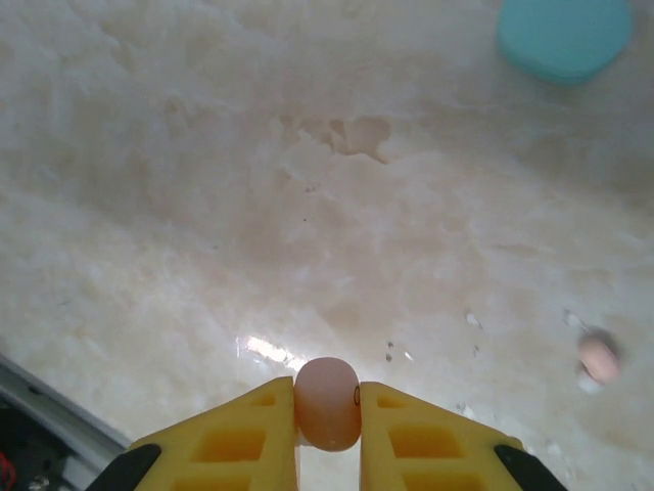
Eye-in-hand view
Point (382, 170) sits 247 millimeters from the camera.
Point (51, 451) sits 343 millimeters from the camera.
Point (295, 119) sits 266 millimeters from the camera.
Point (616, 405) sits 209 millimeters from the camera.
Point (63, 195) sits 339 millimeters from the camera.
